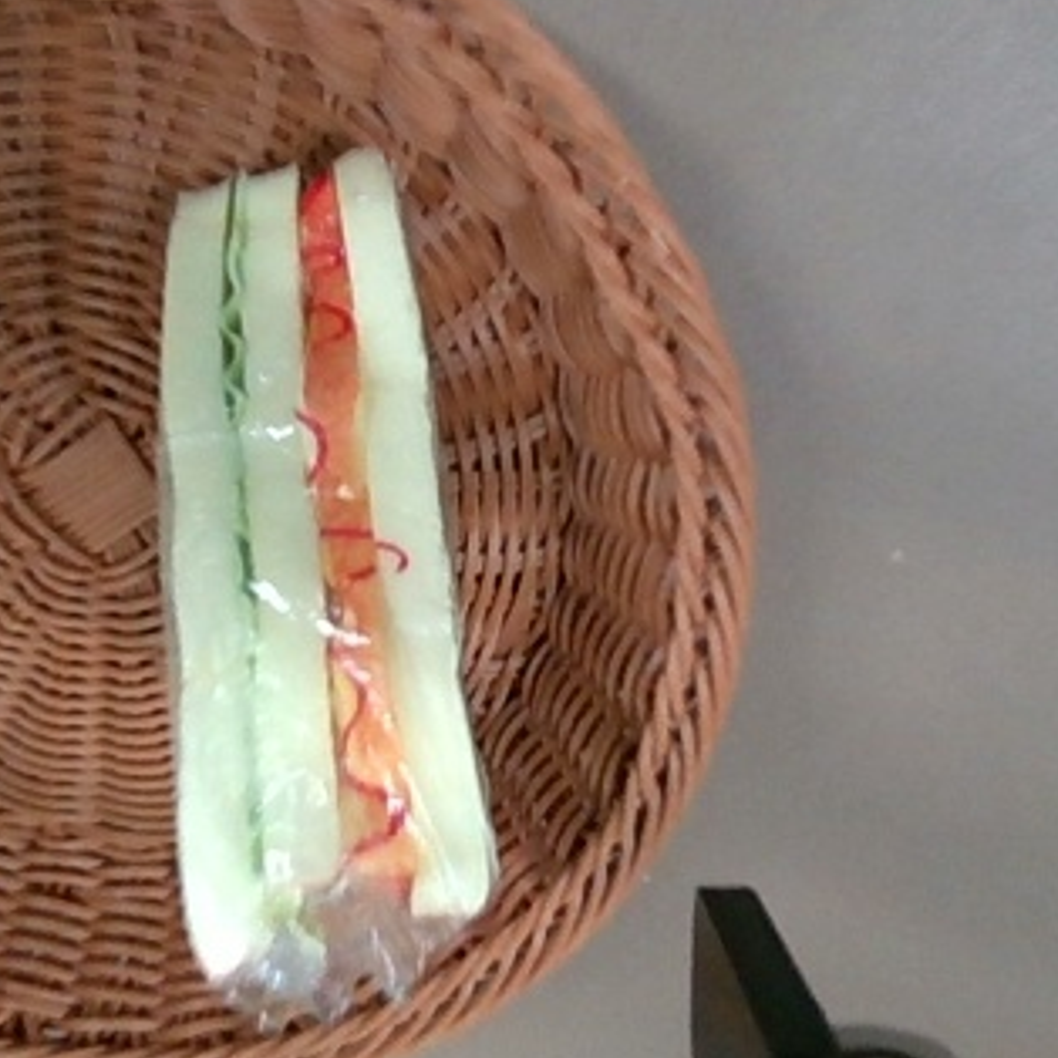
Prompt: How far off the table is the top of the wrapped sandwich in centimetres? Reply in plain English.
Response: Its top is 13.3 centimeters up.

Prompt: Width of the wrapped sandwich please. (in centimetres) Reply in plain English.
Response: 4.9 centimeters or so.

